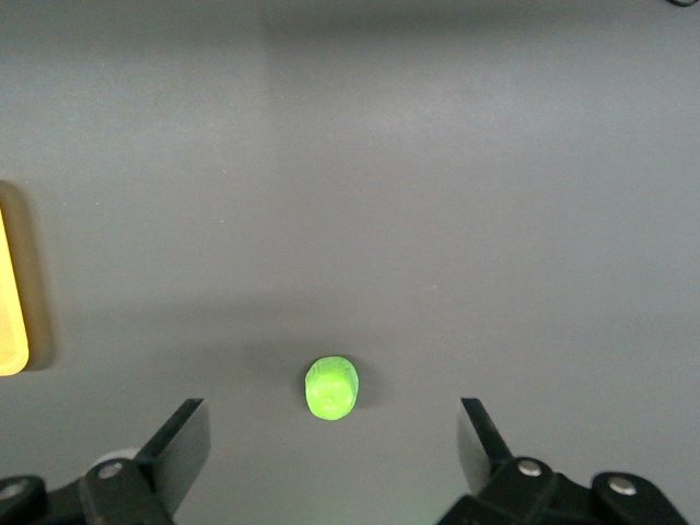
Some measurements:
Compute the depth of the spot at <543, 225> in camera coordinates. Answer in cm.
55.8cm.
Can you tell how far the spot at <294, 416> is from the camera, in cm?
61.4cm.
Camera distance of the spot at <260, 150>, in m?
0.539m.
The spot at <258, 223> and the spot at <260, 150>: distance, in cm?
9.4cm.
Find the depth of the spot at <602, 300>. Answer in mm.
579mm.
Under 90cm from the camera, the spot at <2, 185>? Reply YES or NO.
YES.
